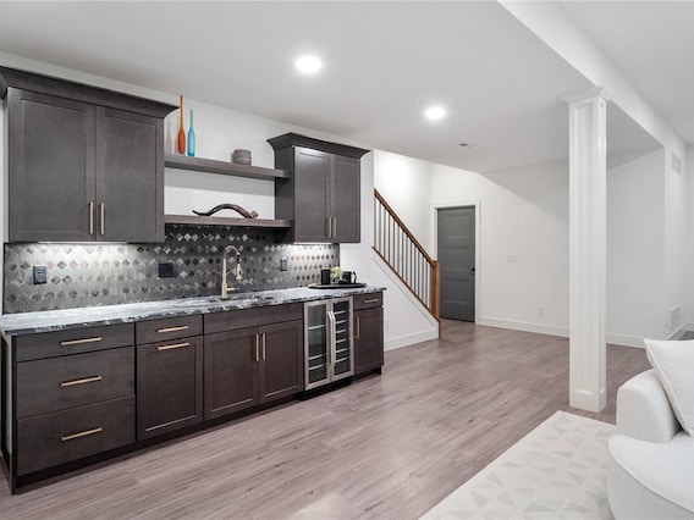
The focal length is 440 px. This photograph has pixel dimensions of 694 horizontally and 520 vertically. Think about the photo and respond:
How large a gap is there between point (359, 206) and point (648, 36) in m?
2.82

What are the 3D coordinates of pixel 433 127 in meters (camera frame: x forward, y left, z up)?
(4.68, -0.91, 1.41)

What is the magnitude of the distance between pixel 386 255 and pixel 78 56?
477 cm

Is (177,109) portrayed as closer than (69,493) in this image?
No

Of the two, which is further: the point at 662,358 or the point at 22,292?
the point at 22,292

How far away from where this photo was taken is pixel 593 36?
3.28m

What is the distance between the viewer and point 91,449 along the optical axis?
8.71 feet

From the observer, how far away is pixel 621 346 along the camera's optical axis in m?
6.03

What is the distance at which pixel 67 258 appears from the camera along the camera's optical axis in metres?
3.11

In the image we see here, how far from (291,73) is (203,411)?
2.57 m

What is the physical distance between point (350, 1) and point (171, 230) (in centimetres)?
226

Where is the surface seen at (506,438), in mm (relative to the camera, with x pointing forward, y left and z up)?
(3078, -1110, -1247)

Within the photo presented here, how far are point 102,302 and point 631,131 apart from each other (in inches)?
213

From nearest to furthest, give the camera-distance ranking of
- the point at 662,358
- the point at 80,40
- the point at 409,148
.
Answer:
the point at 662,358 → the point at 80,40 → the point at 409,148

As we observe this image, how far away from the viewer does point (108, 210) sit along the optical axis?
2997 millimetres

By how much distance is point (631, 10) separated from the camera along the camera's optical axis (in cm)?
294

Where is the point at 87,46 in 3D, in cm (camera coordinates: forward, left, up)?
(281, 168, 138)

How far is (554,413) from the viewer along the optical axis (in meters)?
3.55

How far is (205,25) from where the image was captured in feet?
8.49

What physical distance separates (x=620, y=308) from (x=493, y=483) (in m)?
4.73

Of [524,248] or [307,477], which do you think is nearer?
[307,477]

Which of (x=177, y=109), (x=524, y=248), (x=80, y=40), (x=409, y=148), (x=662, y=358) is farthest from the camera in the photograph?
(x=524, y=248)

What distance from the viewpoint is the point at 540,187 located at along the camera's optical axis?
269 inches
